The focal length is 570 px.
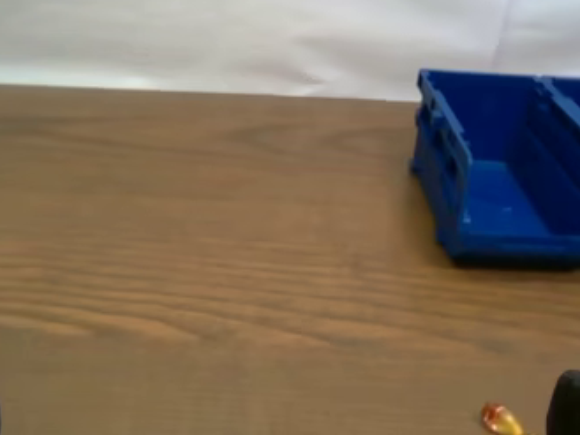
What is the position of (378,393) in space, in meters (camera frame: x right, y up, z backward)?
(0.045, -0.091, -0.302)

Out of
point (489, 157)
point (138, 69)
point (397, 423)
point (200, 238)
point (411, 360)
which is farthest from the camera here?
point (138, 69)

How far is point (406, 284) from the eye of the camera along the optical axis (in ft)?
1.223

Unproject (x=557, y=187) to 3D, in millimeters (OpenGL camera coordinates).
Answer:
(189, 21, -413)

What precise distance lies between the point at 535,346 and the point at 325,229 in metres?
0.154

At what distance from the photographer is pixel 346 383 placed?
12.03 inches

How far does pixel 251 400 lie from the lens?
292 mm

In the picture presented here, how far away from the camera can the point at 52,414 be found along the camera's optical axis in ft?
0.906

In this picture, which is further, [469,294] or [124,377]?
[469,294]

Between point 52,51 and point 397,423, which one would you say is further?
point 52,51

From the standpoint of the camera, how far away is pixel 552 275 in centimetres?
38.8

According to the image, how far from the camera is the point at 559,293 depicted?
37.4cm

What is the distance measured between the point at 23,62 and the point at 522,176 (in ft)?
1.622

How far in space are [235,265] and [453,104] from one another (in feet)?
0.741

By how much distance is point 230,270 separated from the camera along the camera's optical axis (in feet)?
1.225

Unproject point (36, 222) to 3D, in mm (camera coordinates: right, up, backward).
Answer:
(-182, -4, -399)

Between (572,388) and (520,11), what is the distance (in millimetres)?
535

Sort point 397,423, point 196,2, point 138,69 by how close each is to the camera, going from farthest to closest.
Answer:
point 138,69, point 196,2, point 397,423

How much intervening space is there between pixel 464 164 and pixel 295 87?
27.6cm

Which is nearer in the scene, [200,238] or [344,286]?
[344,286]

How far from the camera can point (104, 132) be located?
51.7 cm

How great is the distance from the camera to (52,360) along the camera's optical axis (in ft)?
0.995

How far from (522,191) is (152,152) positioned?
0.309 m
